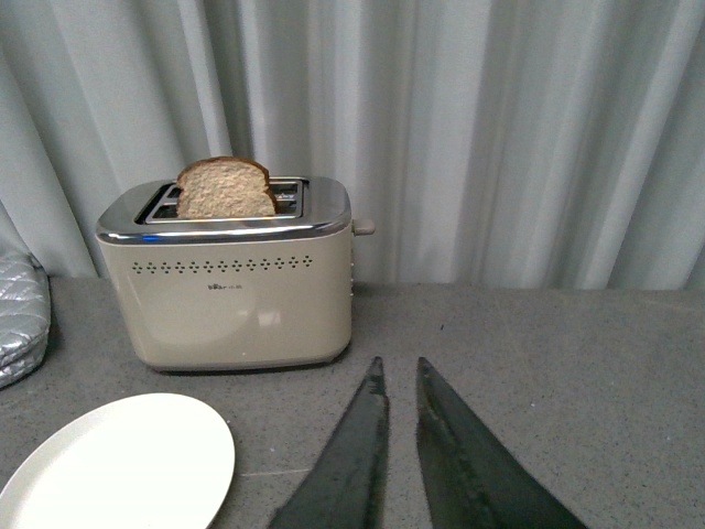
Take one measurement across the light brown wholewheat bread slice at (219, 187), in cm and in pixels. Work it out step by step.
True size ~ 8.9 cm
Edge pixels: (179, 187), (268, 187)
Size in the image = 268 - 179 = 89 px
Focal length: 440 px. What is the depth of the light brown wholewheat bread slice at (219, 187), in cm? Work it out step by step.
Depth = focal length * true size / size in the image = 440 * 8.9 / 89 = 44.0 cm
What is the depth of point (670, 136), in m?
0.572
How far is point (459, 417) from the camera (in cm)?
7.8
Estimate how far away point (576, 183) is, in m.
0.601
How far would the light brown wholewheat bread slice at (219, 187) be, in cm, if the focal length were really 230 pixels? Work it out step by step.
Depth = focal length * true size / size in the image = 230 * 8.9 / 89 = 23.0 cm
